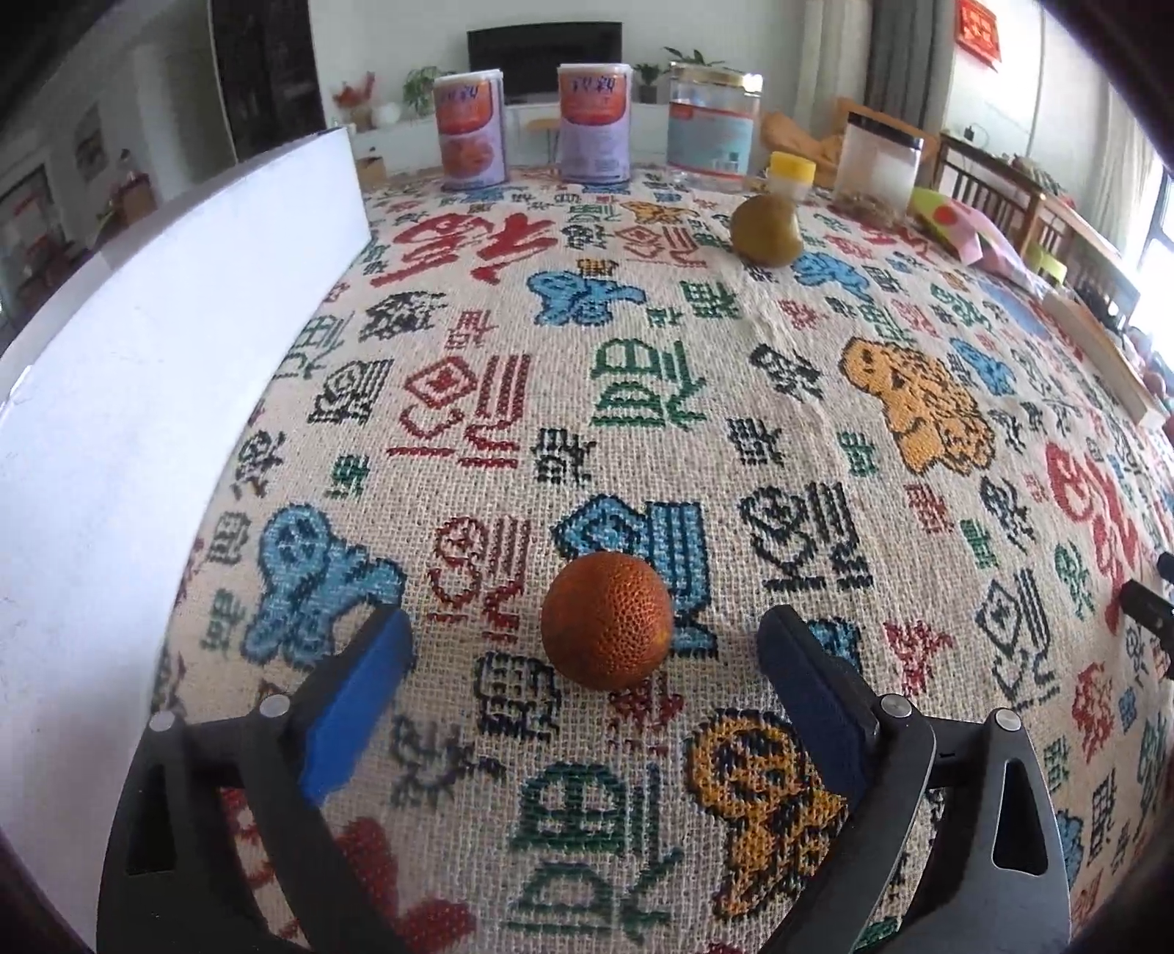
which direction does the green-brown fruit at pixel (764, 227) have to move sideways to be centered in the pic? Left
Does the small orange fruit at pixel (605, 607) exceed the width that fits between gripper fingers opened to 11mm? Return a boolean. True
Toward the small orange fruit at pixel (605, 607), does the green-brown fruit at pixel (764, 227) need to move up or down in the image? Down
